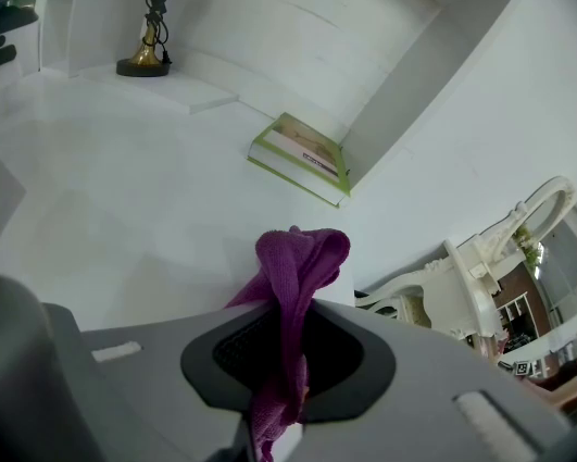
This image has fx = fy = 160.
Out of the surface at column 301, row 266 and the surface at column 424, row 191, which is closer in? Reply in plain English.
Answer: The closer one is the surface at column 301, row 266.
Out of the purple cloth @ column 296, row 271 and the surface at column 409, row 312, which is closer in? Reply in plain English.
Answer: The closer one is the purple cloth @ column 296, row 271.
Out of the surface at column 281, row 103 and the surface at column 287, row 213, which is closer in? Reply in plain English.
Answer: The closer one is the surface at column 287, row 213.
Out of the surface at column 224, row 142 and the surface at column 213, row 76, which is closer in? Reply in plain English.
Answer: The closer one is the surface at column 224, row 142.
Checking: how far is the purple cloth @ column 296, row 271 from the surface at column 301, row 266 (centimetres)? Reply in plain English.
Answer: Close to 0.4cm.
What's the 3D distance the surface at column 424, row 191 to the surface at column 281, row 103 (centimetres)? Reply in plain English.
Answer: I get 53.9cm.
